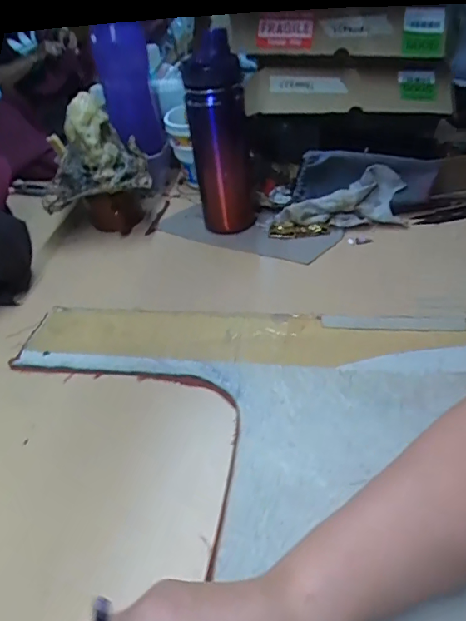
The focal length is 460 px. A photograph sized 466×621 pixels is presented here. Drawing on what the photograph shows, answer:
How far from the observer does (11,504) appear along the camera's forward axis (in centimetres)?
35.8

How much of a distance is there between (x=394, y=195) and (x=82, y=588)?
0.547 m

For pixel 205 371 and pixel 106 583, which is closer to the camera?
pixel 106 583

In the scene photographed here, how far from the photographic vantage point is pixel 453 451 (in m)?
0.260

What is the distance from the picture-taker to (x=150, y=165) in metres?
0.746

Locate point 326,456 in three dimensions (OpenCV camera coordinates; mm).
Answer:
(72, 112, 357)

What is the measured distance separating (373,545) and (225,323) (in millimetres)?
283

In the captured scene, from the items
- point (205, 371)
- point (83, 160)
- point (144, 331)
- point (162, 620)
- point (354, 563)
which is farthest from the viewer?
point (83, 160)

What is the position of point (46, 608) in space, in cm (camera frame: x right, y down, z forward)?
(-12.0, 19.2, 29.8)

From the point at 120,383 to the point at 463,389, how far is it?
30.6 centimetres

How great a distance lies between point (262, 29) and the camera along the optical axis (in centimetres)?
60.5

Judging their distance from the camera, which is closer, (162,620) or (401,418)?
(162,620)

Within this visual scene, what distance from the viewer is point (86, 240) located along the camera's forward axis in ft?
2.186

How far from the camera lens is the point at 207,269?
0.565 m

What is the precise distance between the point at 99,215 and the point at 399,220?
1.338ft

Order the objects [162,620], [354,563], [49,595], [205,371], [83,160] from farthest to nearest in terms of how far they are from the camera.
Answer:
1. [83,160]
2. [205,371]
3. [49,595]
4. [354,563]
5. [162,620]

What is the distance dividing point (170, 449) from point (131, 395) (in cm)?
7.6

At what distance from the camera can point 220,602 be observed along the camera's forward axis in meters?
0.225

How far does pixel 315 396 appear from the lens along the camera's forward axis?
0.401 metres

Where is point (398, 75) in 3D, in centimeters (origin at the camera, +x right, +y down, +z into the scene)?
(22.6, -32.1, 63.5)

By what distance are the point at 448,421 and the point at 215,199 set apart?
43.1cm

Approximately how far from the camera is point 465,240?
1.825ft

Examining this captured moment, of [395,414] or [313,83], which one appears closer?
[395,414]
